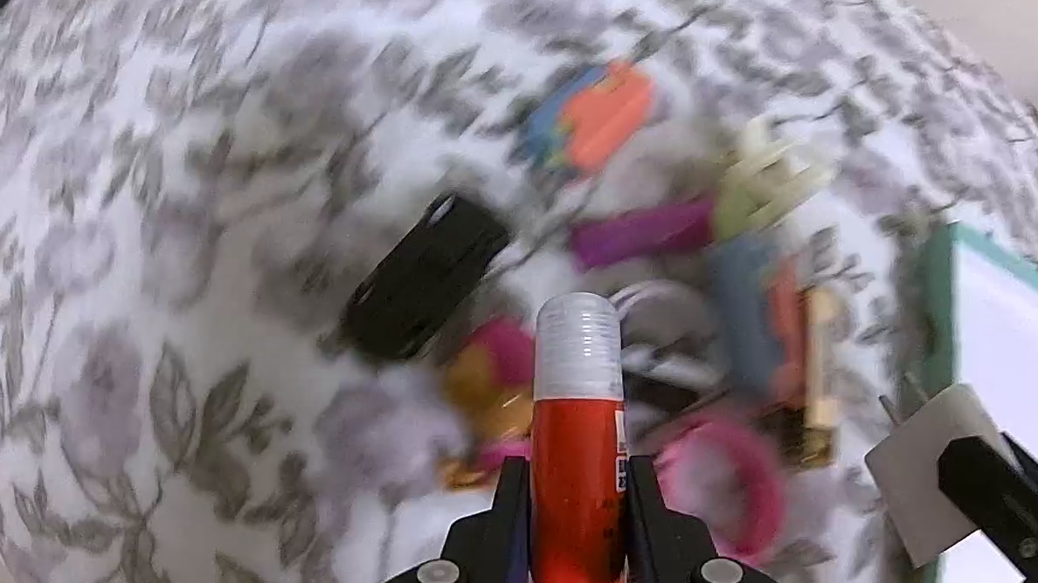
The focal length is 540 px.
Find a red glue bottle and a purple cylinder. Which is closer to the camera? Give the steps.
Red glue bottle: pixel (580, 427), depth ≈ 10.6 cm
Purple cylinder: pixel (662, 229), depth ≈ 23.3 cm
Compare the depths: 10.6 < 23.3
Closer to the camera: red glue bottle
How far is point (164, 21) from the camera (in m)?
0.237
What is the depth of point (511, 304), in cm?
22.0
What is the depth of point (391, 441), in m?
0.196
